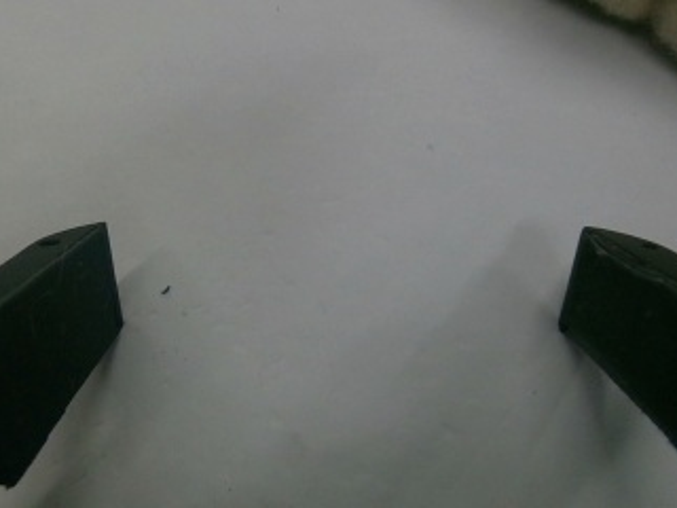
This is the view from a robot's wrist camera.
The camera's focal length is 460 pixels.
2 inches: is the point at column 83, row 149 farther than that from the camera? Yes or no?
yes

Tell me the distance from the camera to the point at column 104, row 244.
~3.1 inches

Is distance camera to the point at column 415, row 301 smaller than 2 inches? Yes or no?
no

What's the depth to the point at column 561, row 62?
~5.2 inches

How far would I have to move to get from the point at column 77, row 30 to the point at column 83, row 149 in a straight line?
~1.6 inches

Depth order question: does the point at column 639, row 331 come after the point at column 77, row 30 going away from the camera? Yes or no?
no

I want to know how far the point at column 144, row 195 is from the camera.
~4.1 inches

